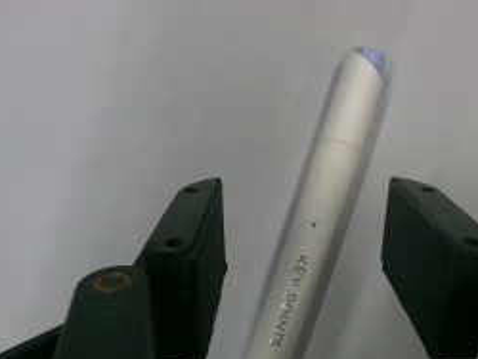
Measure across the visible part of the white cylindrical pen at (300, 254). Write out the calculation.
Actual size ≈ 1.2 cm
Edges: (283, 249), (322, 262)
Apparent size = √((322 − 283)² + (262 − 249)²) = 41 px
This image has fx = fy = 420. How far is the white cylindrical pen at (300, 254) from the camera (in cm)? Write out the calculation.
Depth = focal length × actual size ÷ apparent size = 420 × 1.2 ÷ 41 = 12.3 cm
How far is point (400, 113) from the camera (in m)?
0.130
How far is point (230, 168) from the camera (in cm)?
13.7
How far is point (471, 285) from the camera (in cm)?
7.7
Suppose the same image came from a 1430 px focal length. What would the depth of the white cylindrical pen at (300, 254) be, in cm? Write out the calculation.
Depth = focal length × actual size ÷ apparent size = 1430 × 1.2 ÷ 41 = 41.9 cm
